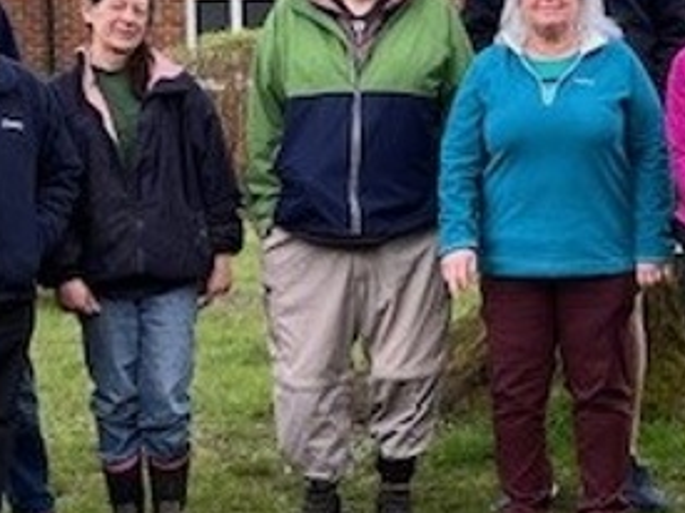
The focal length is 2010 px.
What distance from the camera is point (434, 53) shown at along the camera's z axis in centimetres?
623

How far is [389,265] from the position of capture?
6.32 m

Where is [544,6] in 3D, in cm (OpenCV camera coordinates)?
(59, -73, 585)

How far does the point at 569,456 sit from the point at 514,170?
2.04 metres

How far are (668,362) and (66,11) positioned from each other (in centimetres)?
2038

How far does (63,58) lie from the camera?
2729 centimetres

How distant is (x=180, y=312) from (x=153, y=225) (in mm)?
309

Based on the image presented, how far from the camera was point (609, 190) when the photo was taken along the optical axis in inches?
234

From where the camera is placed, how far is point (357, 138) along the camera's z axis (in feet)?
20.3

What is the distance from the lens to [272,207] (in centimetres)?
636

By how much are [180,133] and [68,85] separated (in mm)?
376

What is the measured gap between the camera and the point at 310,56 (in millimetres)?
6248

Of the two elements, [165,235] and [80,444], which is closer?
[165,235]

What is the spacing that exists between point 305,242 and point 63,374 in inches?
175

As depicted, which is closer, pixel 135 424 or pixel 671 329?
pixel 135 424

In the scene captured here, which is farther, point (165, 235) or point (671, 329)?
point (671, 329)

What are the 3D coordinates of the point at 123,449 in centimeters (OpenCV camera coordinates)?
(-70, 62, 650)

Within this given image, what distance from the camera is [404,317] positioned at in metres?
6.33

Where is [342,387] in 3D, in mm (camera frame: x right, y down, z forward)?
(1, 419, 6453)

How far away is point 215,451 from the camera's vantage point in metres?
8.50

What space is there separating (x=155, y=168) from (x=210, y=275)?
15.8 inches
